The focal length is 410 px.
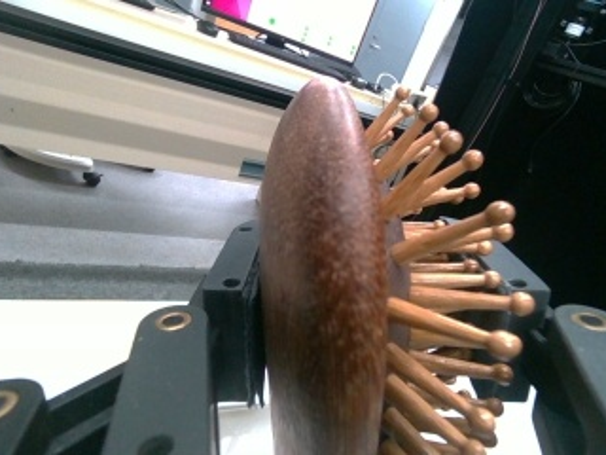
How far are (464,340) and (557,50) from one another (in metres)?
1.394

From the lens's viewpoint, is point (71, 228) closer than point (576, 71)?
No

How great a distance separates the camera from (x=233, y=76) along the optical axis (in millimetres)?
924

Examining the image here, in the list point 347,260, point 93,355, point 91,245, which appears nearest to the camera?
point 347,260

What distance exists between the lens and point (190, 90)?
3.901ft

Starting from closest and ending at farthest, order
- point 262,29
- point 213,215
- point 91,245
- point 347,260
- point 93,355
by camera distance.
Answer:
point 347,260 < point 93,355 < point 91,245 < point 262,29 < point 213,215

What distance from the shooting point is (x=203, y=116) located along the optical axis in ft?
4.094

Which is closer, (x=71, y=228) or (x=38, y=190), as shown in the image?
(x=71, y=228)

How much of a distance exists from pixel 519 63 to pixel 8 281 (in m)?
1.555

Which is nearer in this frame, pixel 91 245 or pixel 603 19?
pixel 603 19

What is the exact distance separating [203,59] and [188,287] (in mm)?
707

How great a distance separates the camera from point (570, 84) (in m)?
1.156

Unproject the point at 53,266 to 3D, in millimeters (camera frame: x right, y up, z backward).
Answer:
(-738, -116, -1227)

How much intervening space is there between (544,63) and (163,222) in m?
1.411

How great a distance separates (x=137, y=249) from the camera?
4.683 ft

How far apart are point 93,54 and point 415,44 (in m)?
4.502

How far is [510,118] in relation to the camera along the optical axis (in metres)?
1.232

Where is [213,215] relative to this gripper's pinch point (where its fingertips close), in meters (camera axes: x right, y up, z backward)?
(-0.411, 0.061, -1.716)

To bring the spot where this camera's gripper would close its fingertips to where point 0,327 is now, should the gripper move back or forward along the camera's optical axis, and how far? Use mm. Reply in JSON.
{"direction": "forward", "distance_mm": 190}

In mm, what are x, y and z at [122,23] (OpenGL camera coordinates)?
(-450, 507, -1025)

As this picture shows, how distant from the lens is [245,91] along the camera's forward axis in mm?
935

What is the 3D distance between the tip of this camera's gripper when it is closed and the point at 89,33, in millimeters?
886

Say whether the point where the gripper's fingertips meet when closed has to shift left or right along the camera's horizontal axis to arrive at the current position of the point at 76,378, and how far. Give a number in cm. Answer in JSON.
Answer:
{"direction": "left", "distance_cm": 16.3}

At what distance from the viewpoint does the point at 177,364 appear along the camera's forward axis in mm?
63

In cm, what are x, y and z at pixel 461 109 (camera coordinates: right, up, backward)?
(48.8, 36.5, -124.9)

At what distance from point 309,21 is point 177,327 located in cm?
164.3

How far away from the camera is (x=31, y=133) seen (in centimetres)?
111.1
